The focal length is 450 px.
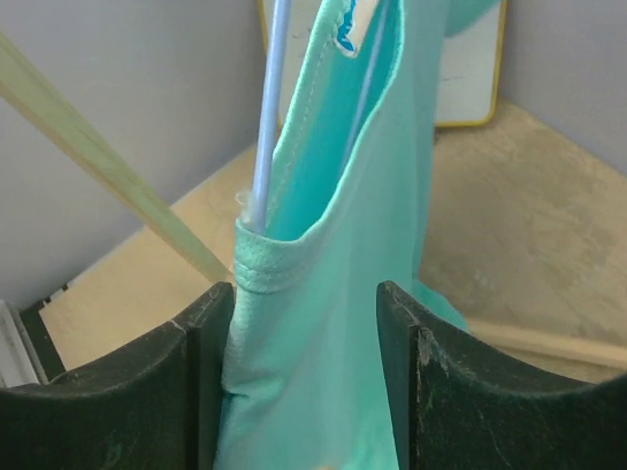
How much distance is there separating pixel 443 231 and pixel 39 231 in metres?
0.531

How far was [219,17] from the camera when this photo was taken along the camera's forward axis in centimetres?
56.0

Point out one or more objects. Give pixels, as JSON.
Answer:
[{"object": "hanger wire", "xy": [272, 98]}]

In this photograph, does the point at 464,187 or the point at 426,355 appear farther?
the point at 464,187

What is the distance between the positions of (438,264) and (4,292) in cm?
59.5

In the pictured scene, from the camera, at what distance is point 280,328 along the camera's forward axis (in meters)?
0.144

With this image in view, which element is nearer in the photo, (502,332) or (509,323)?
(502,332)

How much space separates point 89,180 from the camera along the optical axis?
0.590m

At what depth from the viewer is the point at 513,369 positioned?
0.077 meters

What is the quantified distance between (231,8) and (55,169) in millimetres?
296

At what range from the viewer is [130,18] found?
49.2 centimetres

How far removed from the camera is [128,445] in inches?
2.52

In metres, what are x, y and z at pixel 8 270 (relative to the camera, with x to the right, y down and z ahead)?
(-0.416, 0.049, 0.603)

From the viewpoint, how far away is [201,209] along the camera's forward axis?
0.659 m

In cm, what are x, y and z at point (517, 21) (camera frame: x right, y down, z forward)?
(25.3, -26.6, 56.3)

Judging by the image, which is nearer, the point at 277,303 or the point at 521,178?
the point at 277,303

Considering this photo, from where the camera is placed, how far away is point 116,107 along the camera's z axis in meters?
0.550

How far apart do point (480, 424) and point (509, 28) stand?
63.4 cm
